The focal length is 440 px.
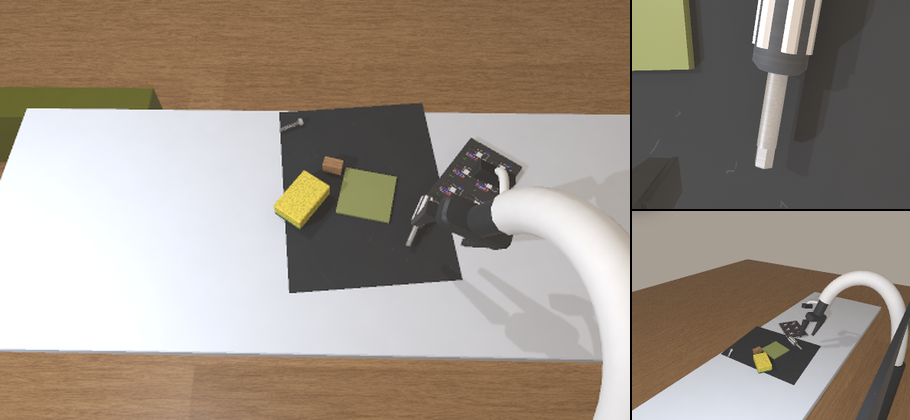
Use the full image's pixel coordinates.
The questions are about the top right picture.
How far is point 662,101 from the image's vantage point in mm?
247

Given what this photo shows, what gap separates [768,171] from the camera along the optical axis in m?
0.226

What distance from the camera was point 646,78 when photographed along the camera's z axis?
0.817 ft

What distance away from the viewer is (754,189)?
9.10 inches

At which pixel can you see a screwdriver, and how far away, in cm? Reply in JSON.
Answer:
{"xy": [787, 18], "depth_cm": 18.3}

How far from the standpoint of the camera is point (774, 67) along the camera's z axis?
18.8 cm

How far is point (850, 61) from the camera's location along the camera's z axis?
19.9cm

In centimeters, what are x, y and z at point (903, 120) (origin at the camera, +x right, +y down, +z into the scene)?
(5.9, 0.7, 19.3)

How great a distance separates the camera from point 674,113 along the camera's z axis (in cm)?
24.5

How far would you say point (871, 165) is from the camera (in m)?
0.203
